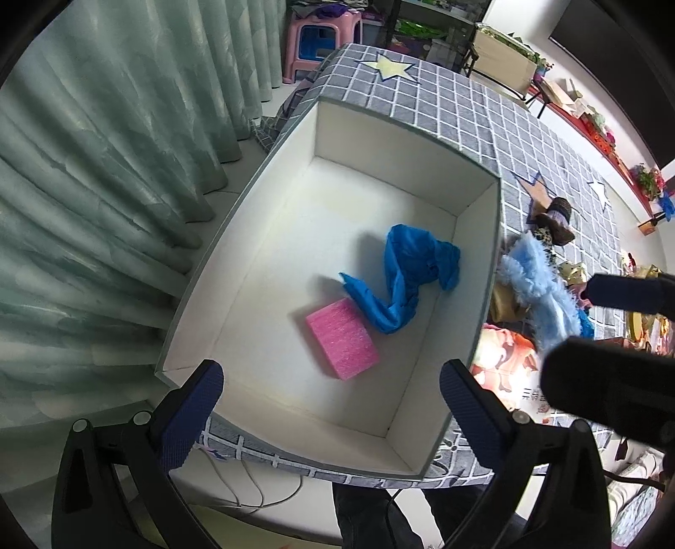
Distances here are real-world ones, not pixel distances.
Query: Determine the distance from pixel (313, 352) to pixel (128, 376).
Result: 63.8 cm
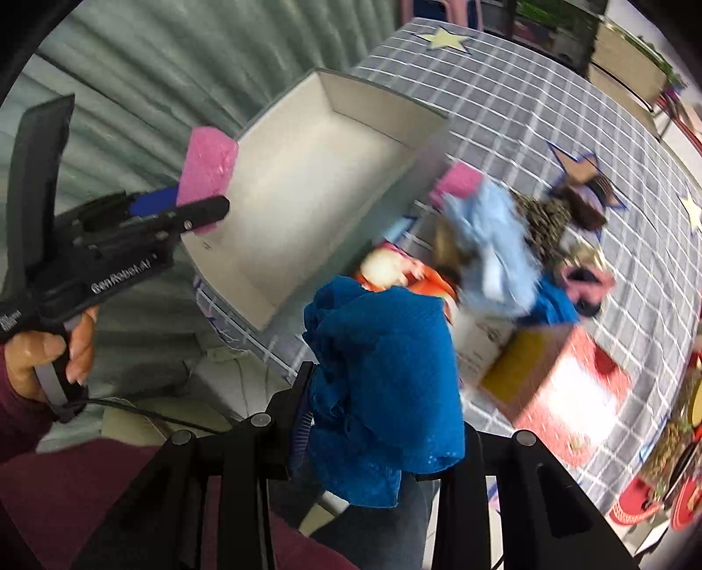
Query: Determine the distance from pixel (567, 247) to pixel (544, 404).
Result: 23.7 cm
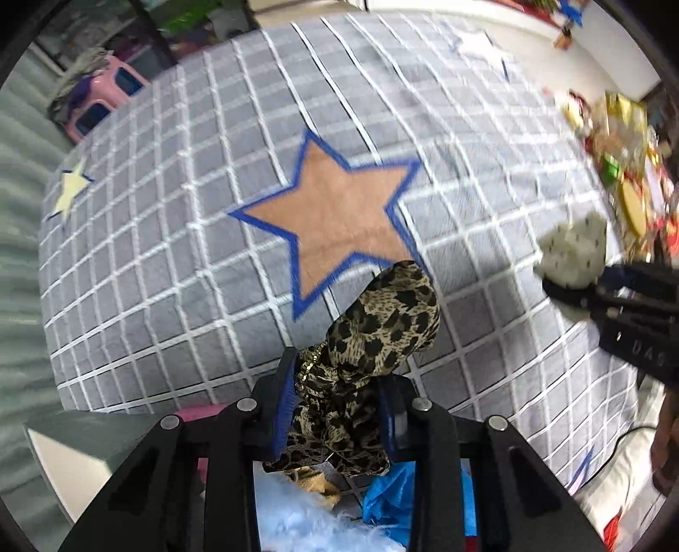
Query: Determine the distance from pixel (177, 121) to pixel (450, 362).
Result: 35.4 cm
